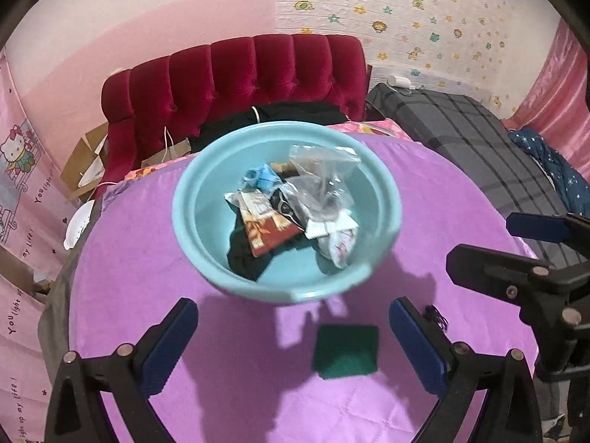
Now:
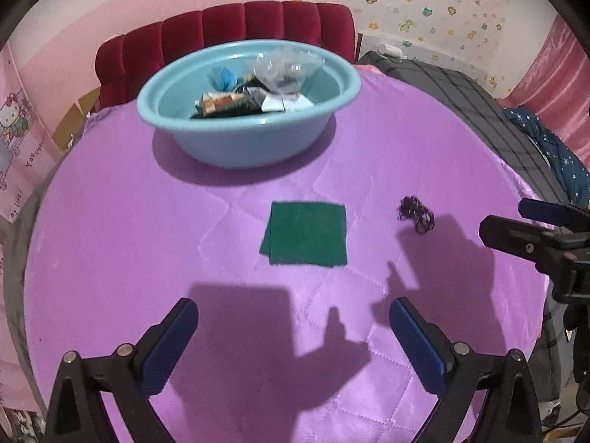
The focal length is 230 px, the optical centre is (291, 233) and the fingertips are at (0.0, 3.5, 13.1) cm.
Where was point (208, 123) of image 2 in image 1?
[259, 288]
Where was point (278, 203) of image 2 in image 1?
[323, 328]
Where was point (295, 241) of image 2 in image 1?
[338, 358]
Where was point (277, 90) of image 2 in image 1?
[319, 208]
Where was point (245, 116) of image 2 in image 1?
[289, 247]
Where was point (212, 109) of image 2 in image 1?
[260, 245]
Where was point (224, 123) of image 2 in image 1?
[275, 287]
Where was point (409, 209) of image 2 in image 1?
[430, 317]
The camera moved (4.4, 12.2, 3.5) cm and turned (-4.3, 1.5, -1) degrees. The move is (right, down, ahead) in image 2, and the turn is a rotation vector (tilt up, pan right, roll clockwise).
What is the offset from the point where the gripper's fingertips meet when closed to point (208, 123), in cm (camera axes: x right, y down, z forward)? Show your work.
Match in image 1: (259, 288)
Lens distortion: too large to triangulate
Depth ~ 15.9 cm
Right of the camera ~ -6.6 cm
Down from the camera ~ -8.7 cm
From the fingertips = (right, down, depth) - fingertips = (-6.6, -8.7, 15.9) - (0.0, 3.5, 13.1) = (-6.6, -12.2, 2.8) cm
Between the fingers? no
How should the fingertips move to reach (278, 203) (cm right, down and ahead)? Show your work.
Match in image 1: (323, 328)
Lens distortion: small
With the camera's turn undone = (323, 328) rotated by (4.3, -1.5, 1) degrees = (315, 309)
Parallax in y = 309 - 203 = 106 px
Pixels from centre = 309 - 233 = 76 px
Depth = (focal length * move down - pixels from centre * move ahead) / parallax = (230 * 12.2 - 76 * 3.5) / 106 = (2806 - 266) / 106 = 2540 / 106 = 24.0 cm
Right of the camera = (x - centre x) * depth / focal length = (278 - 291) * 24.0 / 230 = -1.4 cm
Down from the camera = (y - centre y) * depth / focal length = (203 - 233) * 24.0 / 230 = -3.1 cm
From the fingertips = (right, down, depth) - fingertips = (-1.4, -3.1, 24.0) - (0.0, 3.5, 13.1) = (-1.4, -6.6, 10.9) cm
Between the fingers? no
